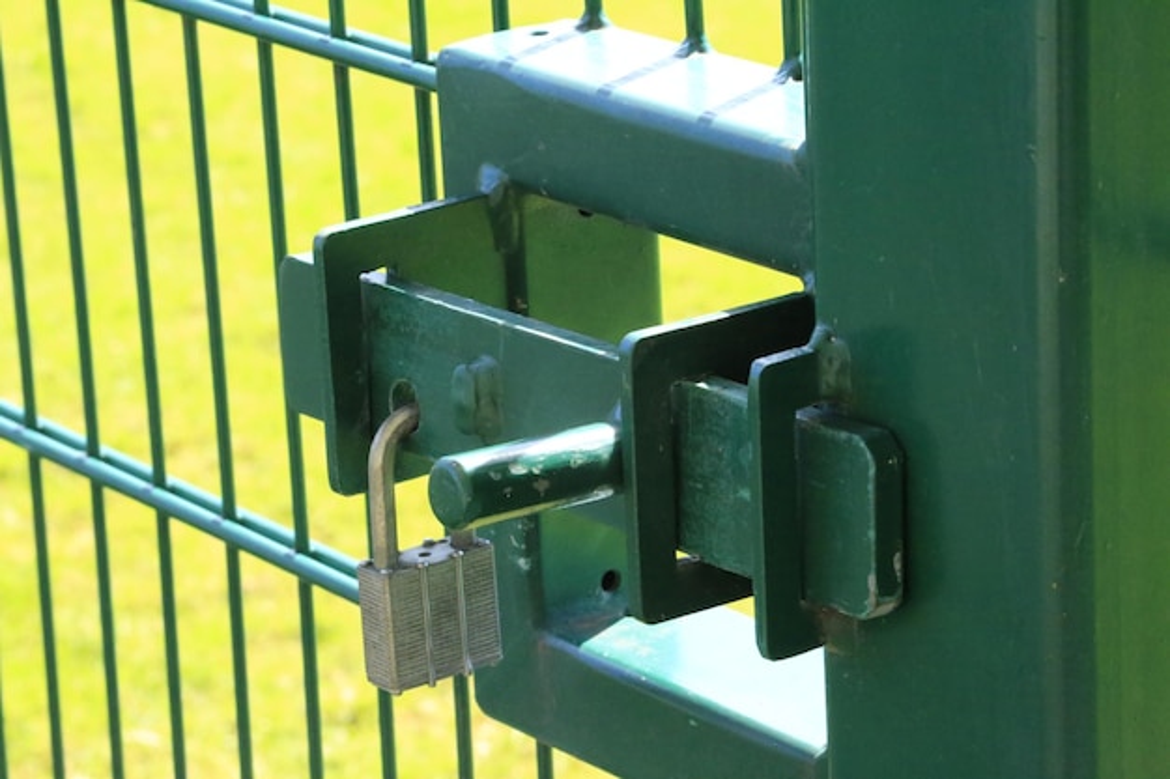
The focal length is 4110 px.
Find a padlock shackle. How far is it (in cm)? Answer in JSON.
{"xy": [385, 482], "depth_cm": 114.8}
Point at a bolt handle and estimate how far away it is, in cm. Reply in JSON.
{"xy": [526, 477], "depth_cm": 105.8}
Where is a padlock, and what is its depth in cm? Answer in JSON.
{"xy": [421, 587], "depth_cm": 115.4}
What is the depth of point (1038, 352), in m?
0.983
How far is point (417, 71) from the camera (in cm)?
129.8
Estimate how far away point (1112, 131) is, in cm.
97.4
